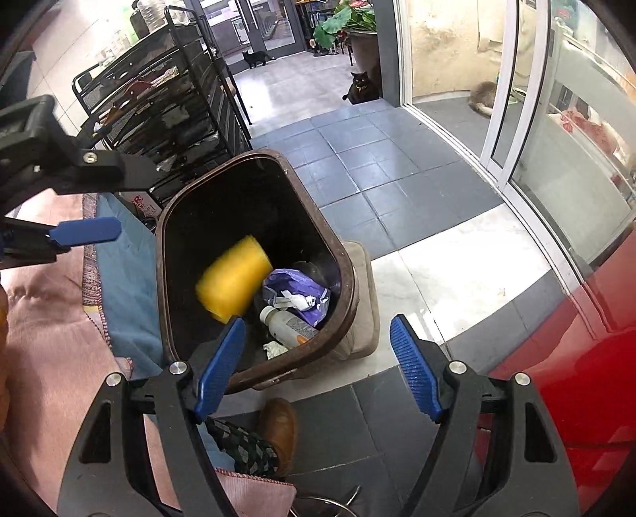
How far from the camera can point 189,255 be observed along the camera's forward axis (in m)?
0.340

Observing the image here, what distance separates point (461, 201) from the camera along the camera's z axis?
33.25 inches

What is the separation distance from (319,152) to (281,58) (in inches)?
129.68

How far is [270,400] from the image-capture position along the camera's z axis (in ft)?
2.076

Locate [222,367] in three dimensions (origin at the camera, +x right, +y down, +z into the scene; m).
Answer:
(-0.037, 0.042, 0.083)

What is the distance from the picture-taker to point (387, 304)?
0.723 m

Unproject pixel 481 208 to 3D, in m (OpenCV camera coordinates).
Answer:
(0.653, -0.197, 0.810)

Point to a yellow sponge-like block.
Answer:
(232, 278)

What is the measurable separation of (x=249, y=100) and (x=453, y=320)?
8.668ft

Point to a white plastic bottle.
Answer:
(288, 325)

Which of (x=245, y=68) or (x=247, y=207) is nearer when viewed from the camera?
(x=247, y=207)

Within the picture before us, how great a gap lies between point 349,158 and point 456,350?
2.989 feet

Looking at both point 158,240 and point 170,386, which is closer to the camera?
point 170,386

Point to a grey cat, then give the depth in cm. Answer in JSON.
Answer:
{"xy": [483, 99], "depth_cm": 107.2}

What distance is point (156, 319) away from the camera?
0.842ft

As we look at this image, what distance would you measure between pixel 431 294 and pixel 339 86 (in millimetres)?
2062

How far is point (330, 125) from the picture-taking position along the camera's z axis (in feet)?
4.100

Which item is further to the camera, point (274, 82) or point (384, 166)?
point (274, 82)

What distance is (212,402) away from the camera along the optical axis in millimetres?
68

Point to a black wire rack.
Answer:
[167, 111]

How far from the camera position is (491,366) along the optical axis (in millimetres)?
547

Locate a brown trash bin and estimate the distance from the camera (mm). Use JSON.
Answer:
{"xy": [349, 278], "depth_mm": 204}

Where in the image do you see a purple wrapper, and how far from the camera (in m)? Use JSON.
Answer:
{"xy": [296, 286], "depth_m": 0.450}
